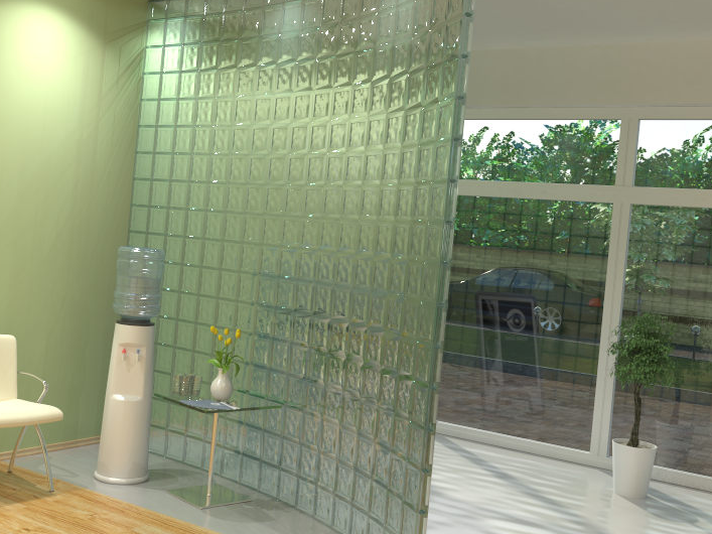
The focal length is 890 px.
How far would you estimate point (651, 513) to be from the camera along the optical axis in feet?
20.4

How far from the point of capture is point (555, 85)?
25.1 feet

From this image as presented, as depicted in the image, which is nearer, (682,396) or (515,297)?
(682,396)

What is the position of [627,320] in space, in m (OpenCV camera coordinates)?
(2.09, 0.41, 6.92)

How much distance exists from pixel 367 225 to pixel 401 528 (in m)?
1.66

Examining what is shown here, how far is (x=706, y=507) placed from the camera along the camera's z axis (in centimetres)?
653

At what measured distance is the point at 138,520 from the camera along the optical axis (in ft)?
16.5

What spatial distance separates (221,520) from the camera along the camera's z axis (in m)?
5.17

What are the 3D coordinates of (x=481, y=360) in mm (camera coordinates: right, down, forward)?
(1131, 836, 8066)

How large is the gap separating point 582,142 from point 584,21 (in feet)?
3.89

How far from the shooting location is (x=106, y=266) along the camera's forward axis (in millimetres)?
6599

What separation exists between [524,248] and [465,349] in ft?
3.49

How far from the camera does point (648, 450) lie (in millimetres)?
6542

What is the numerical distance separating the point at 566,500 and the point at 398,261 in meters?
2.63

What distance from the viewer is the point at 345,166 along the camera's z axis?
17.4 ft

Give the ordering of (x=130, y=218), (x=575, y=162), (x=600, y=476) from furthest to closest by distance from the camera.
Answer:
(x=575, y=162) > (x=600, y=476) > (x=130, y=218)

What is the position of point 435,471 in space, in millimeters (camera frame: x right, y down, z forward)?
(604, 1548, 6824)

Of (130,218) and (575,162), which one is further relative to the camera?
(575,162)

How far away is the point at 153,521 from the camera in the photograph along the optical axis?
16.5ft

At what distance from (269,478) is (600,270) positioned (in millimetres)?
3427

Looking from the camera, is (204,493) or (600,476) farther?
(600,476)

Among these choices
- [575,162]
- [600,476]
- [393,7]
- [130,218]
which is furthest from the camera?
[575,162]

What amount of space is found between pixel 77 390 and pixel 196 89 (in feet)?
7.71
